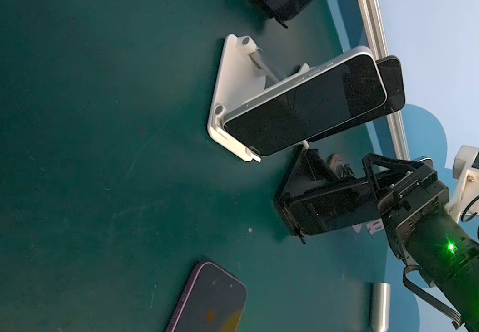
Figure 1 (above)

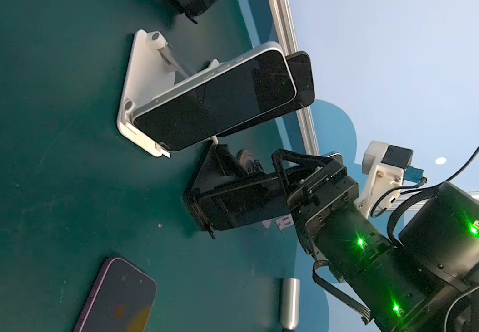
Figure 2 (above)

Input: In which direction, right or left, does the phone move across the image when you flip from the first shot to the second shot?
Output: left
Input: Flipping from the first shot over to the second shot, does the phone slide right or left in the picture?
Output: left
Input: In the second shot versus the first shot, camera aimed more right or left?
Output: right
